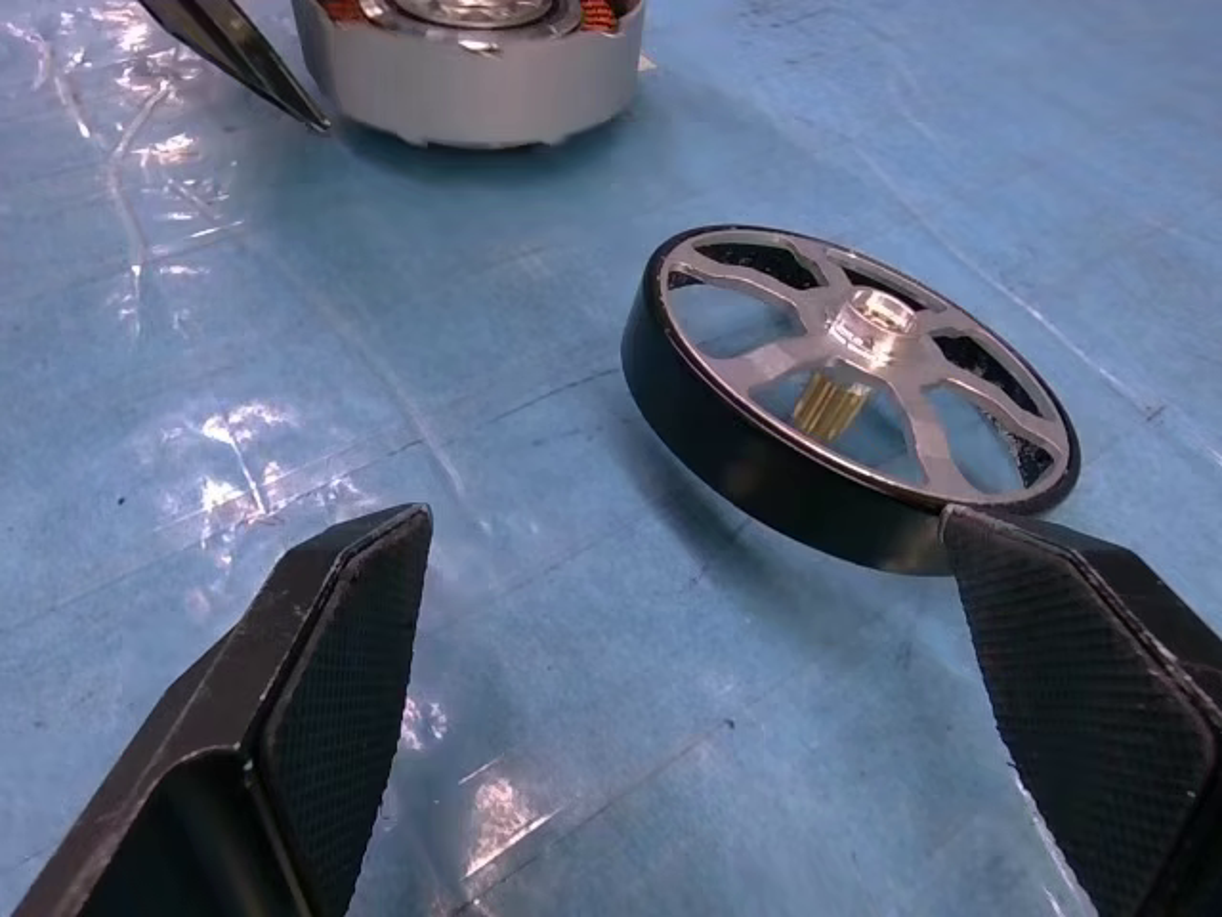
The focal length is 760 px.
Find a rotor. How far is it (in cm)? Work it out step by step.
Position in the image: (852, 400)
Endpoints: (638, 300), (1051, 507)
Size in pixels = sqrt((1051 - 638)^2 + (507 - 300)^2) = 462 px
Actual size: about 8.0 cm
Depth = focal length * actual size / size in pixels = 760 * 8.0 / 462 = 13.2 cm
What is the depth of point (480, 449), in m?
0.153
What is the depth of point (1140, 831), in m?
0.064
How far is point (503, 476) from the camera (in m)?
0.149
